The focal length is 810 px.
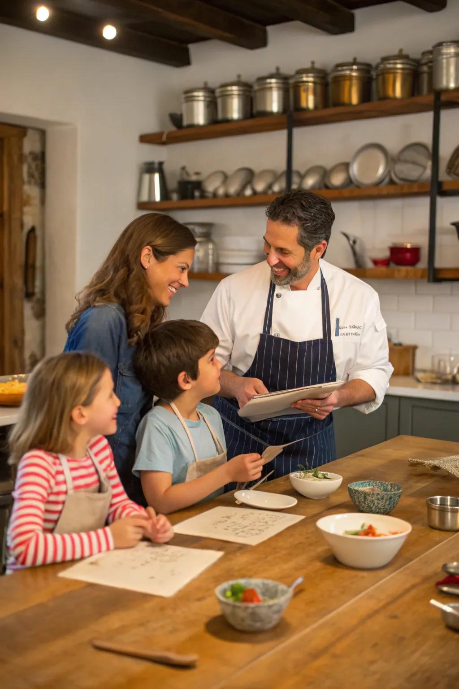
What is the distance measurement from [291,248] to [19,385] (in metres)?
1.50

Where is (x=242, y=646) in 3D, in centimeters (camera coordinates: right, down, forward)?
(2, 50, 133)

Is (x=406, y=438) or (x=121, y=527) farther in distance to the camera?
(x=406, y=438)

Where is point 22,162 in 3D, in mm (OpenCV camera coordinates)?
(-1400, -1230, 5449)

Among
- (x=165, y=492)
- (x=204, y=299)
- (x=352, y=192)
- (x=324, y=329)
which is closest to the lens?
(x=165, y=492)

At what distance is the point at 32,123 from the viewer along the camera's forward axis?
5.32 metres

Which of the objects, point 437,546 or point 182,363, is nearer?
point 437,546

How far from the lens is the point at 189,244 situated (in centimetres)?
239

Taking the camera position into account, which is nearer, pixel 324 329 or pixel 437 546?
pixel 437 546

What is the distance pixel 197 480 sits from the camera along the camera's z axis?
6.86ft

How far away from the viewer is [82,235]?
18.0 ft

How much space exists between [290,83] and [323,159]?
1.72 ft

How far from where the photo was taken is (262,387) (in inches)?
105

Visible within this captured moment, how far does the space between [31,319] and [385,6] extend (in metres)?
3.07

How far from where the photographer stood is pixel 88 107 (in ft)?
17.9

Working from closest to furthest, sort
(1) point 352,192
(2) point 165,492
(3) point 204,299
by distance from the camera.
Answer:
(2) point 165,492, (1) point 352,192, (3) point 204,299

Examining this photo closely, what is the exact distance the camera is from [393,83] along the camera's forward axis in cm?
468

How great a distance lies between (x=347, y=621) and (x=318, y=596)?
12cm

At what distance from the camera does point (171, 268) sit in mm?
2350

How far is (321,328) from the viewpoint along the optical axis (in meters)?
2.96

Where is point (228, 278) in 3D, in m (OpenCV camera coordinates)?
(0.00, -0.25, 3.07)

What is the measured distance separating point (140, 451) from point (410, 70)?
338 cm

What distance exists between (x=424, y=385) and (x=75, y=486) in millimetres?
3110
